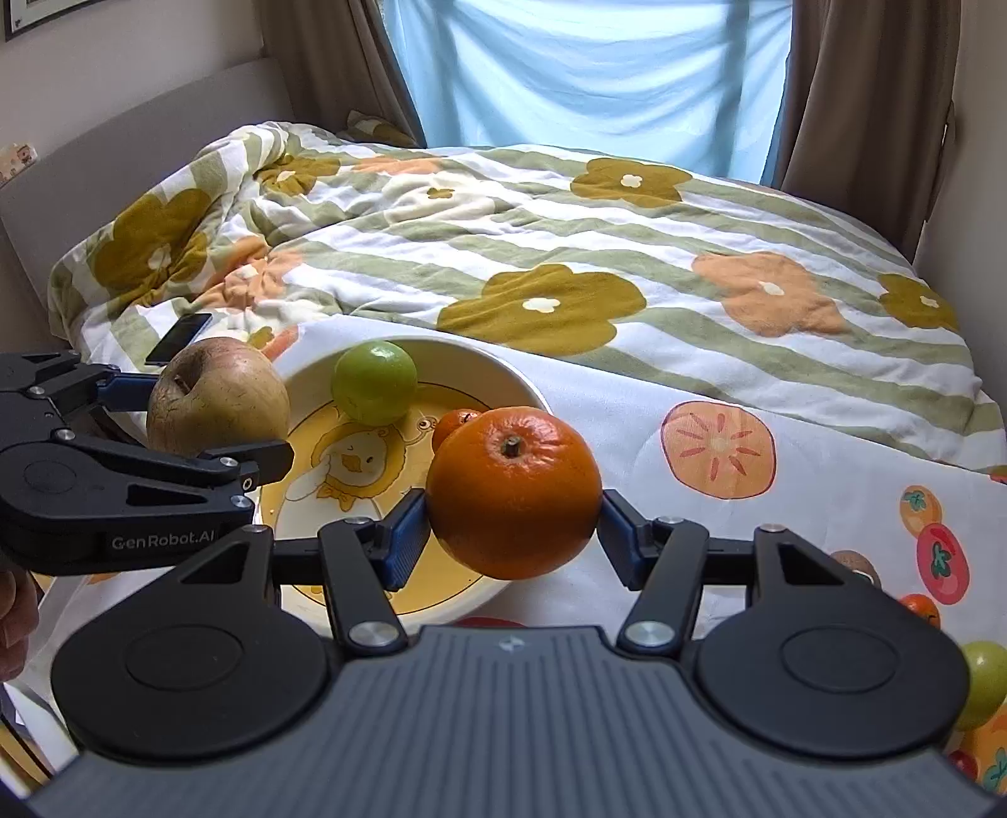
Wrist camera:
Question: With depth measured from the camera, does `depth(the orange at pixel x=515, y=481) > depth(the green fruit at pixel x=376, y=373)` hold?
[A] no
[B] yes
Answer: [A]

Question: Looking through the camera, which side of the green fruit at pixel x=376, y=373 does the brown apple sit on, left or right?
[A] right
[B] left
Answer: [B]

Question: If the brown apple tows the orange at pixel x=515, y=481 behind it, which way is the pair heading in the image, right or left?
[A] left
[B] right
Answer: [A]

